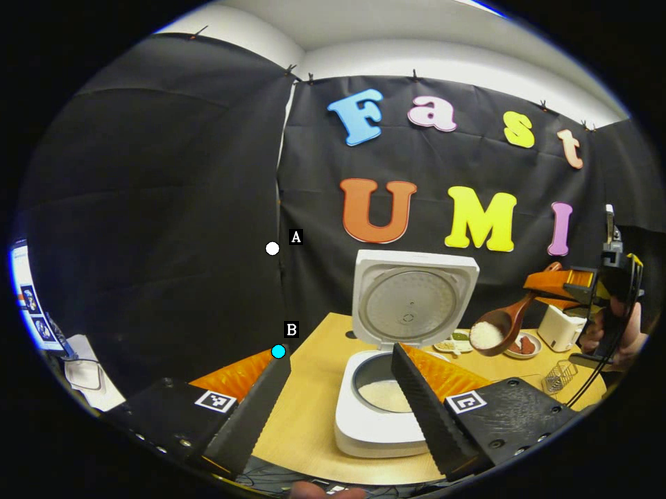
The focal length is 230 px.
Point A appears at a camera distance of 948 millimeters.
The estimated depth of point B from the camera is 134 millimeters.
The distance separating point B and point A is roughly 850 millimeters.
